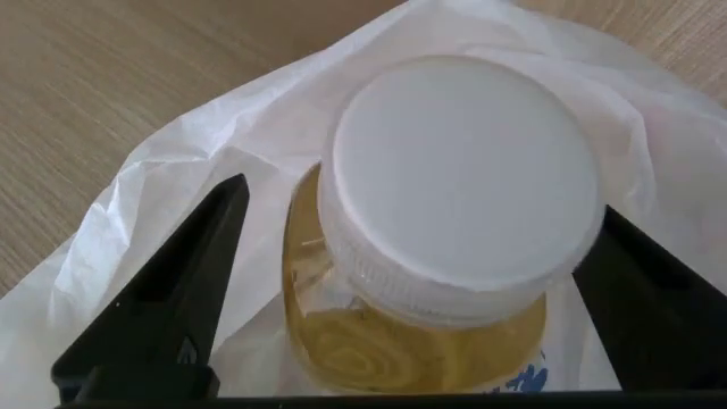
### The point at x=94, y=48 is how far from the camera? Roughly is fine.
About 30 cm

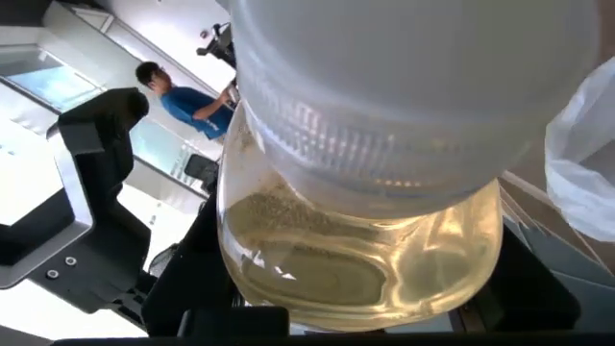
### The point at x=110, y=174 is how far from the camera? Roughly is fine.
About 25 cm

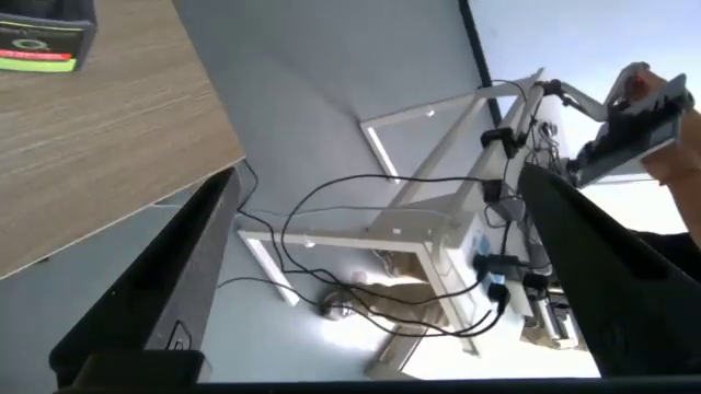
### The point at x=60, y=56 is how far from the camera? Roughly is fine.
About 28 cm

